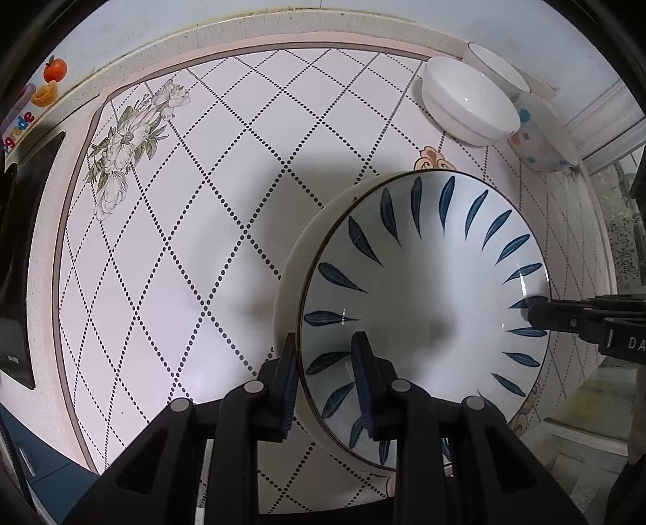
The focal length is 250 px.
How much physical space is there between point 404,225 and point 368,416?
0.109 metres

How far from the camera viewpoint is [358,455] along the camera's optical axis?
0.102 m

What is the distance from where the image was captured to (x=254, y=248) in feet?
0.563

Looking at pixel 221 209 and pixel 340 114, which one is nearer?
pixel 221 209

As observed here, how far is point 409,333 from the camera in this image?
145 mm

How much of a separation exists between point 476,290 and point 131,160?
333mm

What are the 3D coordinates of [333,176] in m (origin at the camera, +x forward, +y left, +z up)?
(0.186, -0.007, 0.079)

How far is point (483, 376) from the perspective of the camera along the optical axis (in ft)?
0.446

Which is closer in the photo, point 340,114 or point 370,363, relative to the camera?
point 370,363

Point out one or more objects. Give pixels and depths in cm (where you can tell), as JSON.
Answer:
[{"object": "spotted bowl", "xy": [537, 137]}, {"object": "white bowl", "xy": [468, 101], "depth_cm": 15.9}, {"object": "black stove", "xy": [16, 242]}, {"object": "window ledge", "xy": [606, 133]}]

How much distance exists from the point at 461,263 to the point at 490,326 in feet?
0.170

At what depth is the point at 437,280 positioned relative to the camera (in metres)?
0.150

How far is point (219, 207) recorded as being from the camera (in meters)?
0.175

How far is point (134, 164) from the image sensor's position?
6.90 inches

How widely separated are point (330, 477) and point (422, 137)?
31.4 centimetres

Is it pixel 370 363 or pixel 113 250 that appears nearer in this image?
pixel 370 363

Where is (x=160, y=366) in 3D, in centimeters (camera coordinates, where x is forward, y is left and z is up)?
(15.1, 12.7, -7.1)

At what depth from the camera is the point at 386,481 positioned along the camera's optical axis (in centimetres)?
14.9
